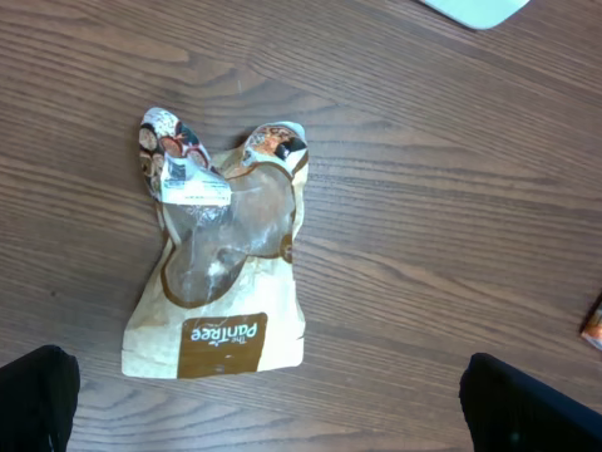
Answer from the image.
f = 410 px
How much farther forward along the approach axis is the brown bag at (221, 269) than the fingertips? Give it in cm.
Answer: 19.5 cm.
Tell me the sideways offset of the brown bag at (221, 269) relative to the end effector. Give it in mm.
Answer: Left 34 mm.
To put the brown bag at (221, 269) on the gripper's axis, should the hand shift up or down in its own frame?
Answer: Down.
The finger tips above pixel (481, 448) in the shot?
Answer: Yes.
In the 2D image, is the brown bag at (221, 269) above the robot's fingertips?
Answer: Yes.
